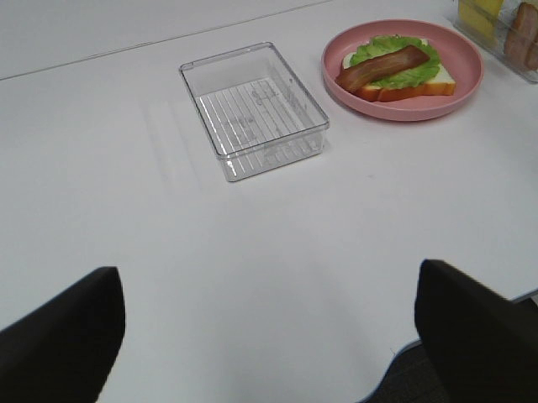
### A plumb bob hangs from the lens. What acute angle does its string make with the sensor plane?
around 52 degrees

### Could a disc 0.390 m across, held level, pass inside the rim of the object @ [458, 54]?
no

